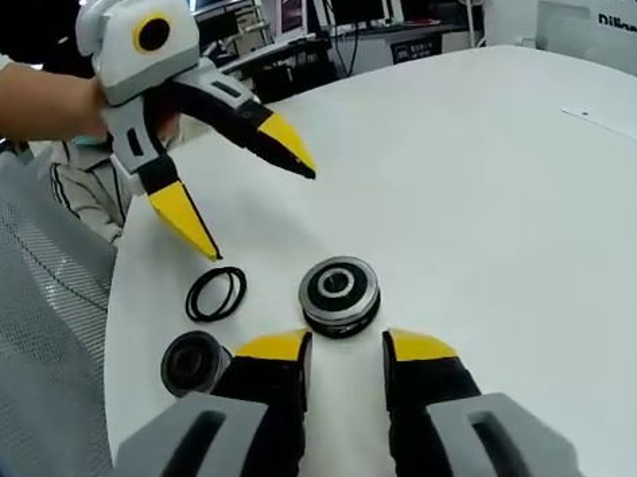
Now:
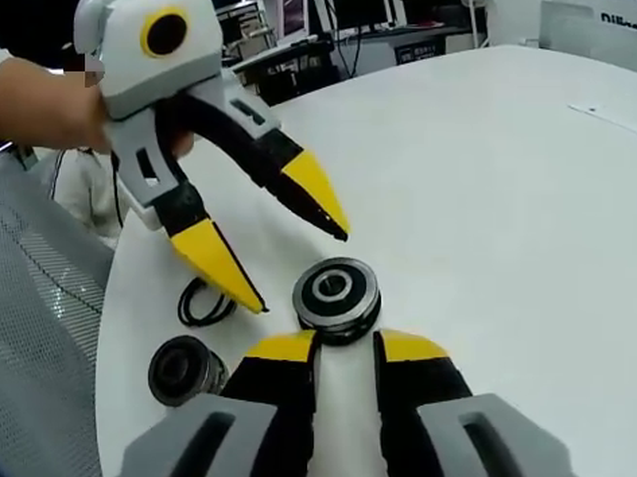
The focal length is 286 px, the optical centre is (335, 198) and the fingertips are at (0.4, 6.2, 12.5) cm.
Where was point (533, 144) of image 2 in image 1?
[526, 148]
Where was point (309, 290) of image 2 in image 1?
[314, 287]
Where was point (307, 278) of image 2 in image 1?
[312, 275]
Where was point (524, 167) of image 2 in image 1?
[516, 170]
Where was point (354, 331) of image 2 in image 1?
[355, 325]
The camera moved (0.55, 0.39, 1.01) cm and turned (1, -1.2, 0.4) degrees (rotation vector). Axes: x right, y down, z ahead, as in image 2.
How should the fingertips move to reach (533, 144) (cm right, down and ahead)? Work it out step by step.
In image 1: (526, 148)
Lens distortion: too large to triangulate
Estimated depth ≈ 22.7 cm
Right of the camera ≈ 19.3 cm
Down from the camera ≈ -5.2 cm
From the fingertips = (right, down, depth) - fingertips = (19.3, -5.2, 22.7) - (0.4, 6.2, 12.5) = (18.9, -11.4, 10.2) cm
Would closing now pinch that exact spot? no
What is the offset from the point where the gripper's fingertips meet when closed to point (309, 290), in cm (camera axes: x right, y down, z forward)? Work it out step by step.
In image 1: (314, 287)
Lens distortion: small
With the camera's turn undone = (314, 287) rotated by (-1, 1.2, -0.4) degrees = (321, 293)
Parallax in x = 321 - 309 = 12 px
Pixels from centre = 321 - 335 = -14 px
Depth = (focal length · move right - pixels from centre · move ahead) / parallax = (286 · 0.55 - (-14) · 1.01) / 12 = (157.3 - (-14.14)) / 12 = 171.44 / 12 = 14.3 cm
Right of the camera ≈ -1.4 cm
Down from the camera ≈ 4.7 cm
From the fingertips = (right, down, depth) - fingertips = (-1.4, 4.7, 14.3) - (0.4, 6.2, 12.5) = (-1.8, -1.5, 1.8) cm
Would closing now pinch that exact spot? no
